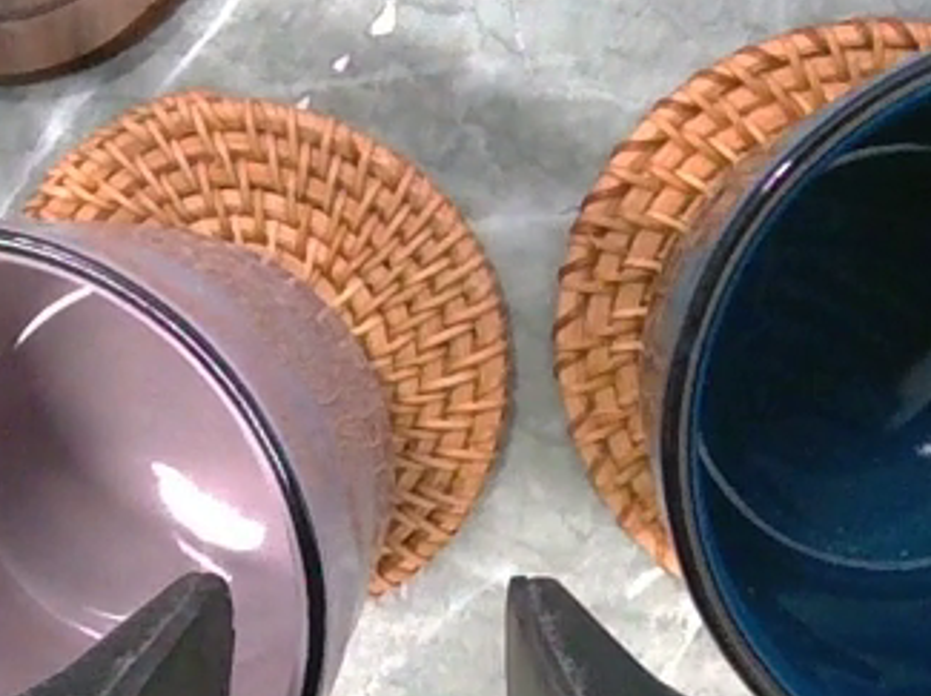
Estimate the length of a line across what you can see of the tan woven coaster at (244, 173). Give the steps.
Real size ≈ 9.2 cm
Edge pixels: (147, 104), (488, 479)
Apparent size = √((488 - 147)² + (479 - 104)²) = 507 px
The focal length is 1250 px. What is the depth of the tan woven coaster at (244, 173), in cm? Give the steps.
Depth = focal length × real size / apparent size = 1250 × 9.2 / 507 = 22.7 cm
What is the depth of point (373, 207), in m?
0.22
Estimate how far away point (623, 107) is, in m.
0.22
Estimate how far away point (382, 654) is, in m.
0.24
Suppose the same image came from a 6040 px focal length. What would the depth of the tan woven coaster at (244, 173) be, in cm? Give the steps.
Depth = focal length × real size / apparent size = 6040 × 9.2 / 507 = 109.6 cm
